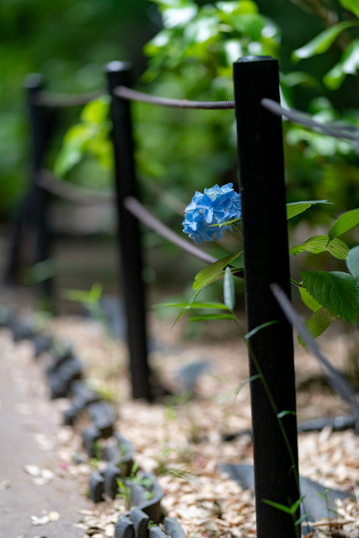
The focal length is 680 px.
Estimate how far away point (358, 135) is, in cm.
97.0
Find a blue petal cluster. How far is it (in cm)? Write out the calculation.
Pixel: (211, 213)
Edge pixels: (189, 236), (233, 190)
Size in the image = √((233 − 189)² + (236 − 190)²) = 64 px
Actual size ≈ 10.5 cm
Distance = focal length × actual size / size in the image = 680 × 10.5 / 64 = 111.6 cm
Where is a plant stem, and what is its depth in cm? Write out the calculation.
Pixel: (270, 399)
Edge pixels: (233, 310), (299, 496)
Size in the image = √((299 − 233)² + (496 − 310)²) = 197 px
Actual size ≈ 31.6 cm
Distance = focal length × actual size / size in the image = 680 × 31.6 / 197 = 109.1 cm
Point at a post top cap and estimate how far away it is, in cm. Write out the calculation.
Pixel: (254, 59)
Edge pixels: (234, 62), (275, 58)
Size in the image = √((275 − 234)² + (62 − 58)²) = 41 px
Actual size ≈ 6.3 cm
Distance = focal length × actual size / size in the image = 680 × 6.3 / 41 = 104.5 cm
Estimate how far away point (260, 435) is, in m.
1.117
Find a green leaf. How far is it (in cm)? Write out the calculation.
Pixel: (193, 305)
Edge pixels: (153, 305), (226, 307)
Size in the image = √((226 − 153)² + (307 − 305)²) = 73 px
Actual size ≈ 12.2 cm
Distance = focal length × actual size / size in the image = 680 × 12.2 / 73 = 113.6 cm
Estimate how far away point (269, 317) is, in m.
1.094
